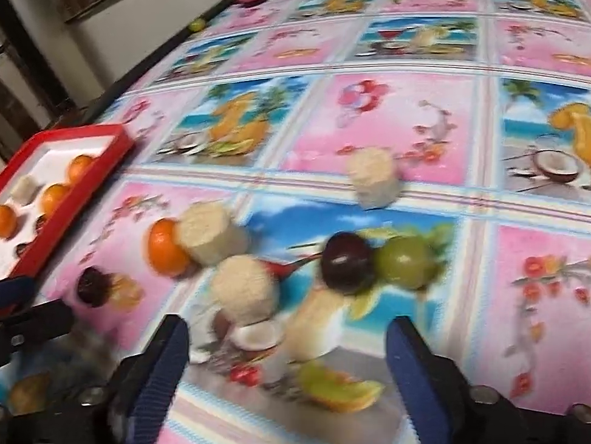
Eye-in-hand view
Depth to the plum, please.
6.5 inches

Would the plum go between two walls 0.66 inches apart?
No

